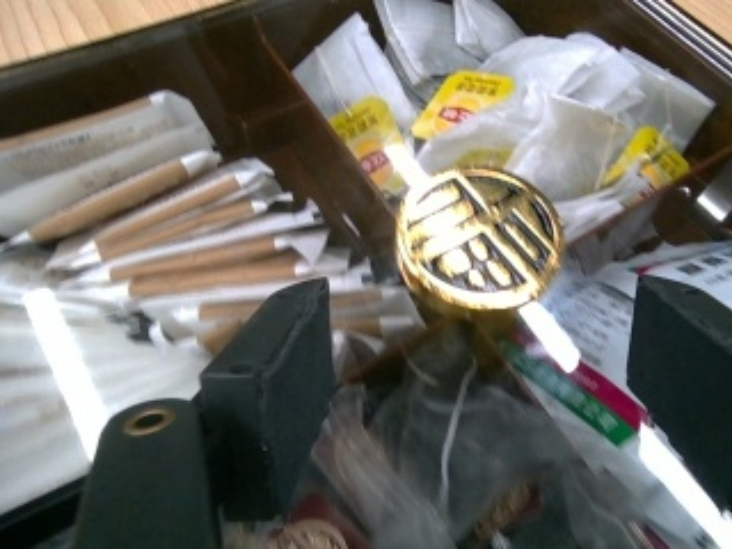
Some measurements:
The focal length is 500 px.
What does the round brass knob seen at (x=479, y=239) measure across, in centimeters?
Approx. 3.3 centimeters
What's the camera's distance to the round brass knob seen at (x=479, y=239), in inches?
Approx. 3.8 inches
